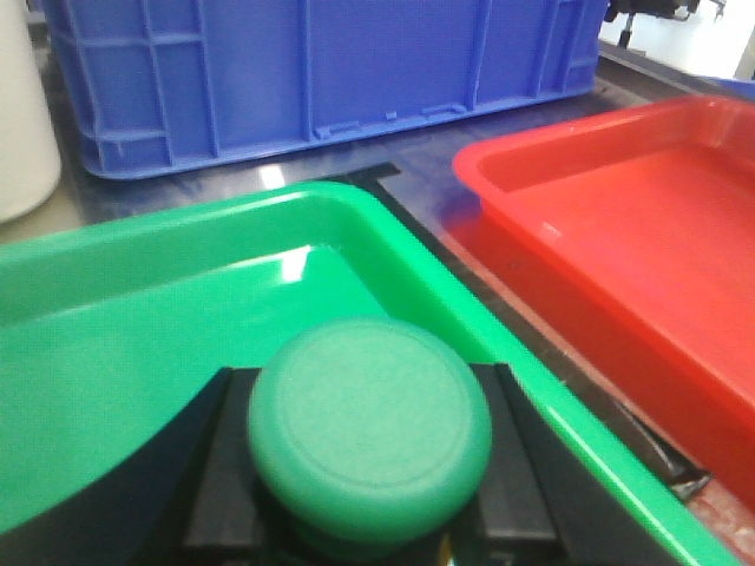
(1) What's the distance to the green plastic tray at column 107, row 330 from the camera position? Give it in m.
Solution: ~0.263 meters
